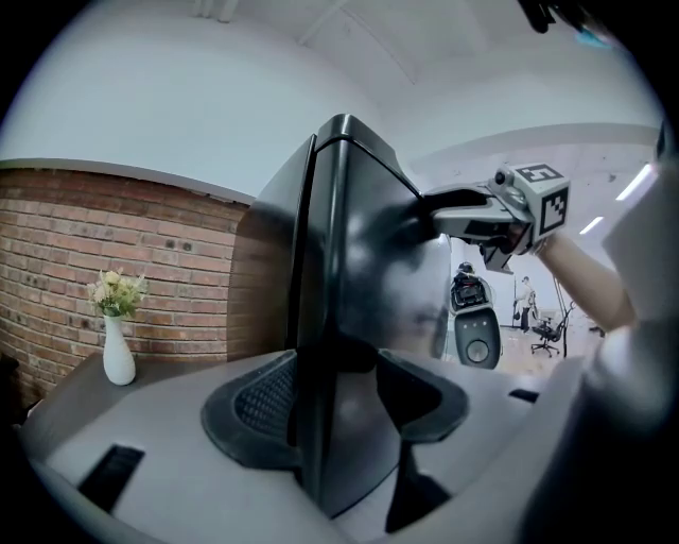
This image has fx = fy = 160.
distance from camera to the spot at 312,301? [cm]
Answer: 10.3 cm
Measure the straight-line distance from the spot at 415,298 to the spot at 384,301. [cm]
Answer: 4.4 cm
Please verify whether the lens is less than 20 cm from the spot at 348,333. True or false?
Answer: true
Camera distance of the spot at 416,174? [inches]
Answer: 50.6 in
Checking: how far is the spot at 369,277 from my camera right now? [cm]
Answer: 11.2 cm
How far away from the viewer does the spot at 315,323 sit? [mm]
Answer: 100 mm
